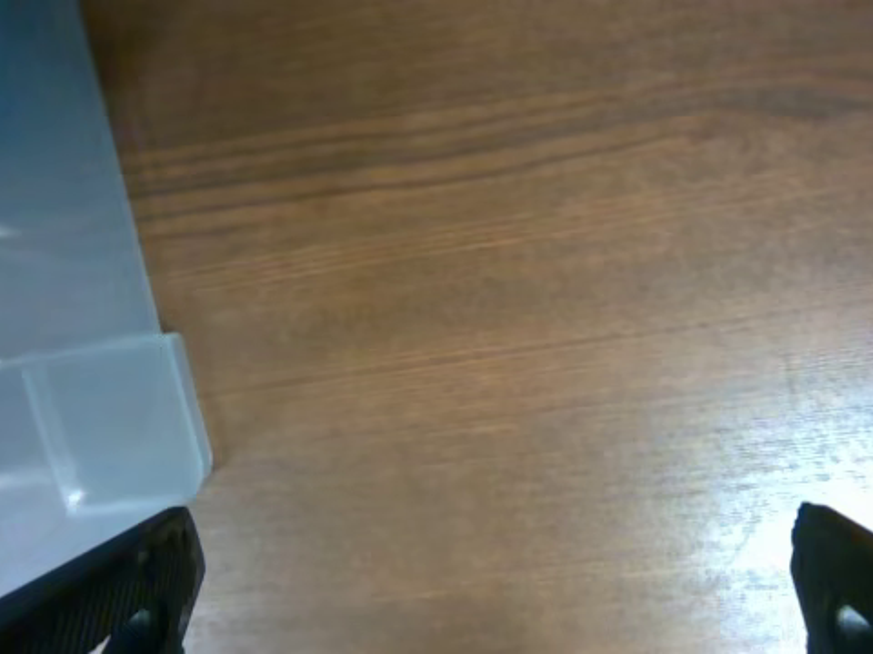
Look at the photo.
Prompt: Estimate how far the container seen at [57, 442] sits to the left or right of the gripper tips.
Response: 19.3 centimetres left

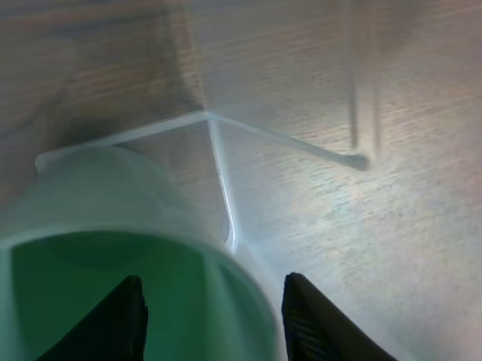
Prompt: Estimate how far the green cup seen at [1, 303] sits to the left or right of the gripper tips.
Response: 7.3 centimetres left

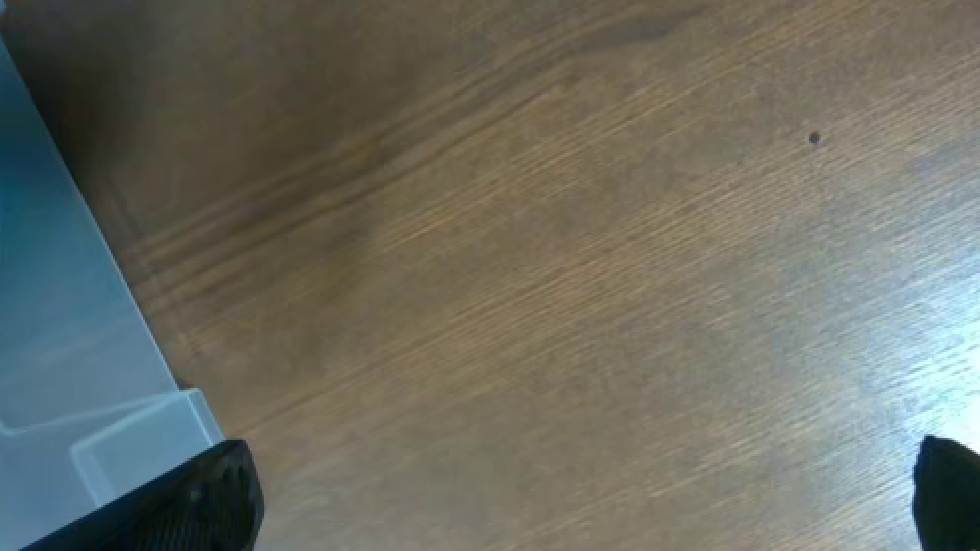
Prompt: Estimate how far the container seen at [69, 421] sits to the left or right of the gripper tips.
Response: 24.6 centimetres left

